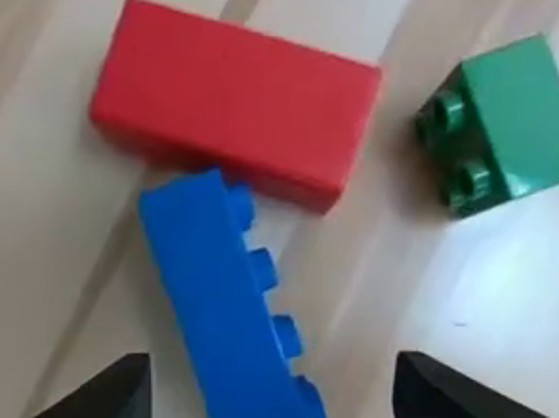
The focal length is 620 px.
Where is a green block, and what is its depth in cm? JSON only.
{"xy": [496, 126], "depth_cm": 13.2}
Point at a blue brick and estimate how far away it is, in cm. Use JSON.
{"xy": [195, 212], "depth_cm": 13.7}
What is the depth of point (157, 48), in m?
0.140
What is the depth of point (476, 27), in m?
0.165
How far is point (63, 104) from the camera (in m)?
0.174
